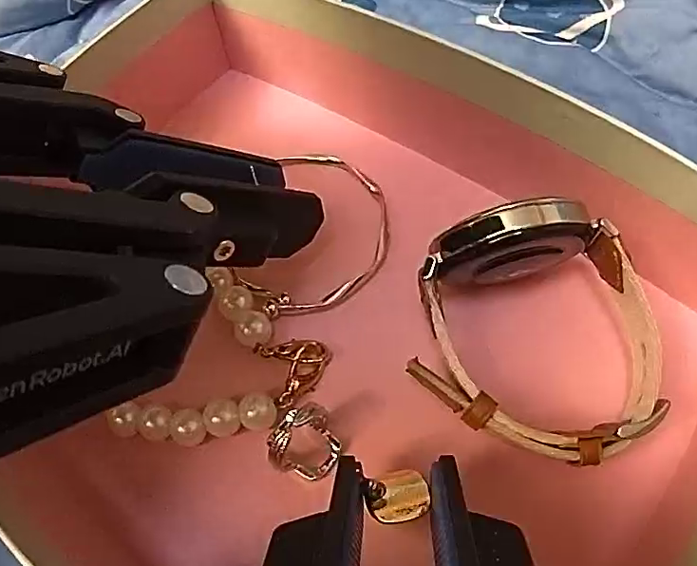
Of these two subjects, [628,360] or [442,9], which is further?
[442,9]

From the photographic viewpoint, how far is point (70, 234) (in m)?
0.08

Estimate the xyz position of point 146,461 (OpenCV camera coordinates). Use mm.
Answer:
(-54, 46, 142)

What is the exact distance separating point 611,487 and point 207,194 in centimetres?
11.6

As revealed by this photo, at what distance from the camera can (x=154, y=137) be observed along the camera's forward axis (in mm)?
125

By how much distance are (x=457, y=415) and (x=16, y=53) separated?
9.15 inches

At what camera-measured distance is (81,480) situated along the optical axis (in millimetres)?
140

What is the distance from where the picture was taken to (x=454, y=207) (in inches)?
6.59

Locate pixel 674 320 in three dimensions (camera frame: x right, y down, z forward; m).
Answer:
(0.090, 0.009, 0.144)

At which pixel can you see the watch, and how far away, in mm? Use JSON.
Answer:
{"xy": [536, 318], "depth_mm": 149}

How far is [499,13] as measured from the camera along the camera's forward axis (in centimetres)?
20.7

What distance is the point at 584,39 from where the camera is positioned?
0.20 m

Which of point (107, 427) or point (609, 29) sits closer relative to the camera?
point (107, 427)

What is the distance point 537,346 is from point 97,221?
11.0 centimetres

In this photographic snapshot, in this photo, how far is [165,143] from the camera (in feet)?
0.42

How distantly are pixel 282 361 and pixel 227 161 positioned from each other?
0.05 metres

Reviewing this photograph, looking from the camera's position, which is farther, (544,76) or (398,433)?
(544,76)

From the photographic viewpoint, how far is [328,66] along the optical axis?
17.3cm
